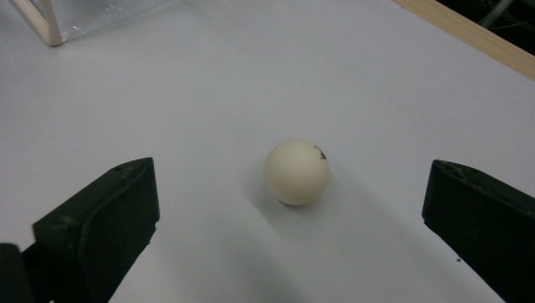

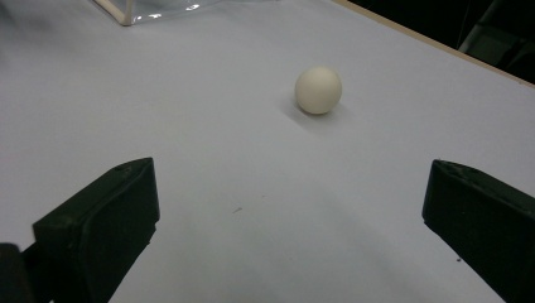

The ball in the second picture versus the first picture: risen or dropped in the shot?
Risen
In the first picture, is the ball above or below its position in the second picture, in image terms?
Below
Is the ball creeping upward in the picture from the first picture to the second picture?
Yes
